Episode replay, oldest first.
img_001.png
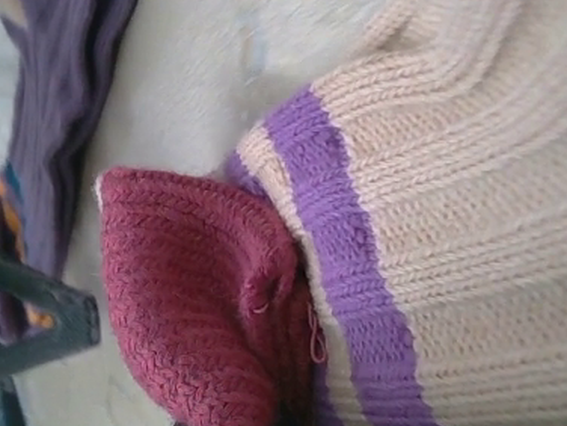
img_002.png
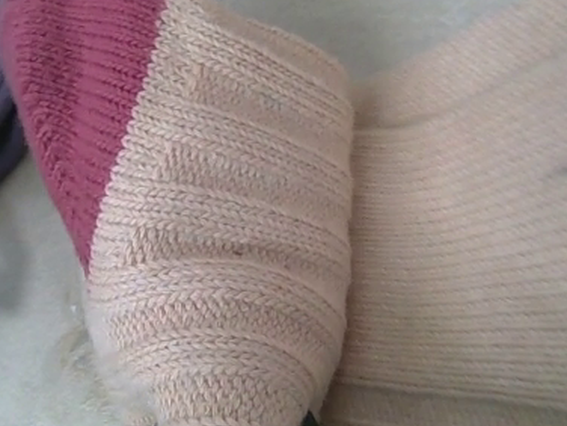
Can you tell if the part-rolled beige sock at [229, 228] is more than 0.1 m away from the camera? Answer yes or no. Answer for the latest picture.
No.

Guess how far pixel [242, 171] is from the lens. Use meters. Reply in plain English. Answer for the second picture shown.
About 0.088 m from the camera.

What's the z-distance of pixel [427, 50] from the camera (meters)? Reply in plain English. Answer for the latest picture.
Pixel [427, 50] sits about 0.117 m away.

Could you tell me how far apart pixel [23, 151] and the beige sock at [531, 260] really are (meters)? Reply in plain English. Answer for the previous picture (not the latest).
Looks like 0.264 m.

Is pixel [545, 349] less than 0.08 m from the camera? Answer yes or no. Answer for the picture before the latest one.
Yes.

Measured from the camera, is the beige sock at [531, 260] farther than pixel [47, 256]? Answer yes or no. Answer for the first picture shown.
No.

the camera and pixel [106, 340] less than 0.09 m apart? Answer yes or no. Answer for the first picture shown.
No.

